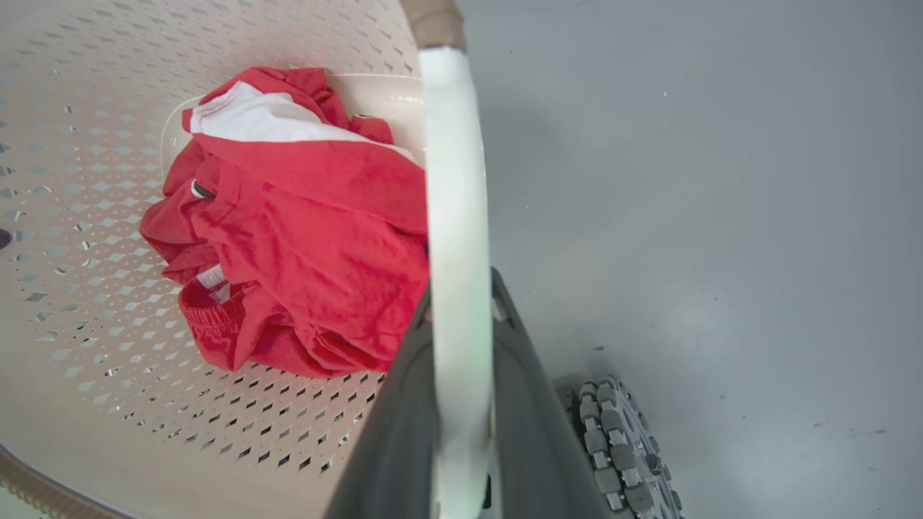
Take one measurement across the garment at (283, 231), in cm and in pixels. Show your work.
Physical span ≈ 21.2 cm
Endpoints: (282, 369), (286, 71)
Span in pixels = √((286 − 282)² + (369 − 71)²) = 298 px
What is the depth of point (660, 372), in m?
0.265
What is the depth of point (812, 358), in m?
0.236
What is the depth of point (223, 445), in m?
0.208
